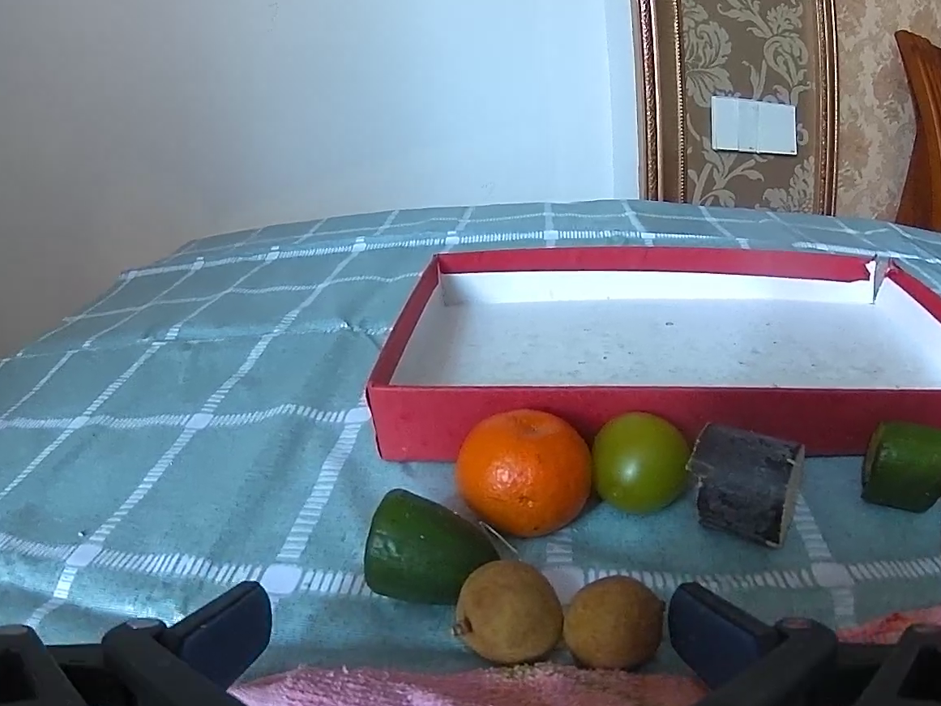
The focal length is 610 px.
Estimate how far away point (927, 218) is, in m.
0.87
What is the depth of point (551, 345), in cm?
31.8
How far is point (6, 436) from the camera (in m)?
0.29
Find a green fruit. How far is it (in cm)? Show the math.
Pixel: (642, 463)
Edge pixels: (641, 412), (641, 514)
Size in pixels = 514 - 412 = 102 px
Actual size ~ 3.4 cm
Depth = focal length * actual size / size in pixels = 610 * 3.4 / 102 = 20.3 cm
